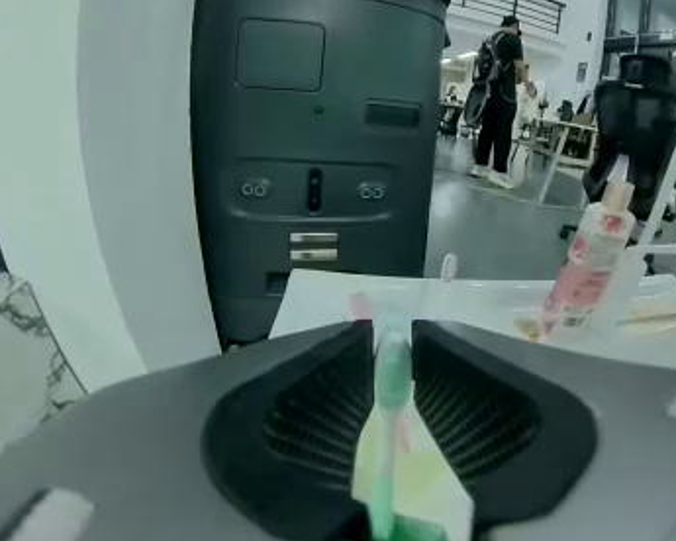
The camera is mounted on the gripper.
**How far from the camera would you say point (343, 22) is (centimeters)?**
39.8 cm.

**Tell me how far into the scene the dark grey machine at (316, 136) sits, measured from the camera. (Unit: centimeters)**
51.2 cm.

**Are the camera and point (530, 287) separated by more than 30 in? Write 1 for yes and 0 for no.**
0

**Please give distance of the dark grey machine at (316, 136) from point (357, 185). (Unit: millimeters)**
129 mm.

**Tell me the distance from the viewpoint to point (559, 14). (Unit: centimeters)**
353.5 cm.

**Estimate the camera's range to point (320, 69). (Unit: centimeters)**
44.4 cm.

